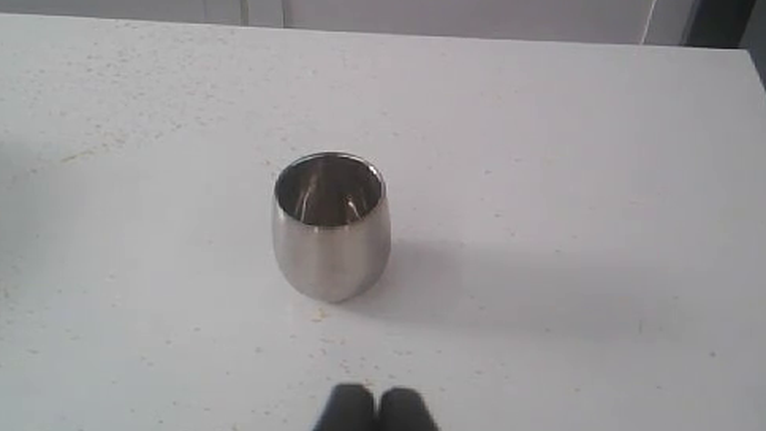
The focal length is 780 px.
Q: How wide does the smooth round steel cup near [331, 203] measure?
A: 7.1 centimeters.
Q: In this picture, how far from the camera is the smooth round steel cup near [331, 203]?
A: 50.7 centimeters.
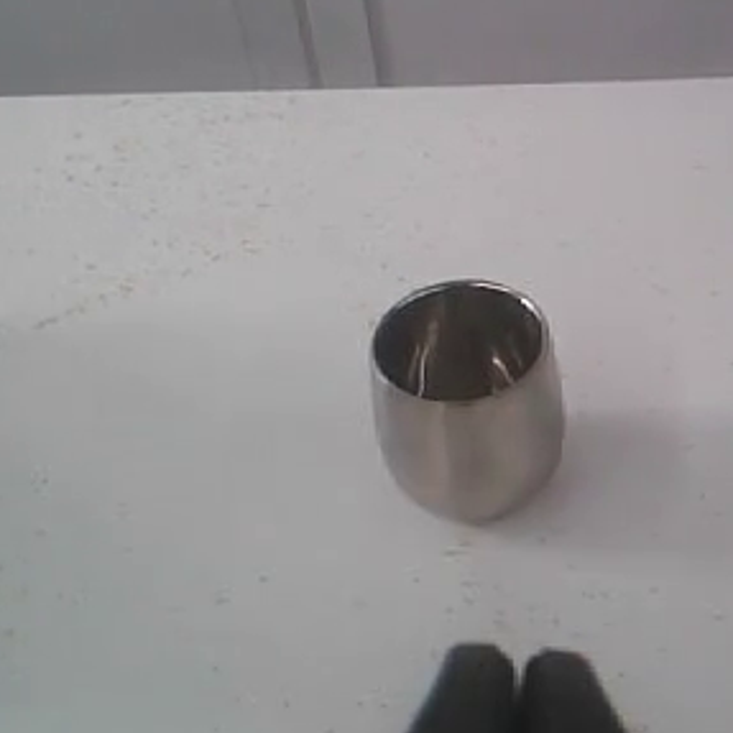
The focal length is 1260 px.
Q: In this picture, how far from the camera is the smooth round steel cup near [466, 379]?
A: 50.5 centimeters.
